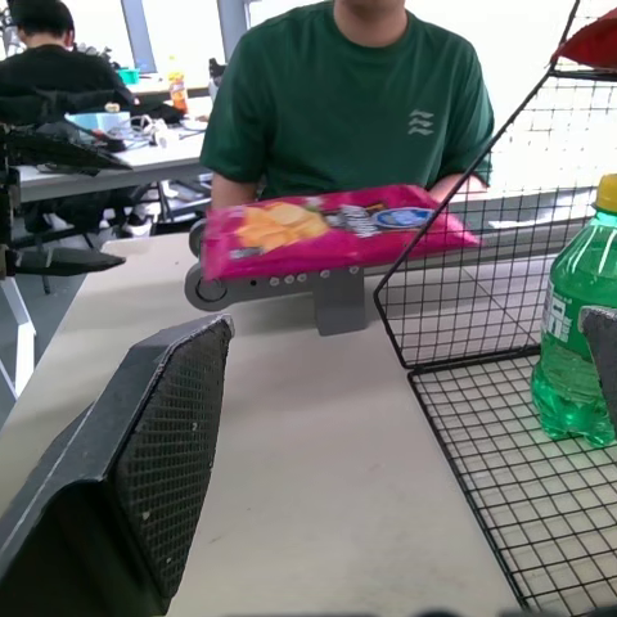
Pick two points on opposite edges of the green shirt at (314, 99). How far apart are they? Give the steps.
Physical size ≈ 44.4 cm
Endpoints: (215, 106), (485, 87)
Size in pixels = √((485 - 215)² + (106 - 87)²) = 271 px
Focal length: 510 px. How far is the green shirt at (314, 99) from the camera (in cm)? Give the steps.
Distance = focal length · physical size / size in pixels = 510 · 44.4 / 271 = 83.6 cm
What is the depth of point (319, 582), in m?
0.228
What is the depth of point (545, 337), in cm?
29.7
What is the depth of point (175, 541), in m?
0.070
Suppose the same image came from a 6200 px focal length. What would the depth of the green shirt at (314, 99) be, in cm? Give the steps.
Distance = focal length · physical size / size in pixels = 6200 · 44.4 / 271 = 1015.8 cm
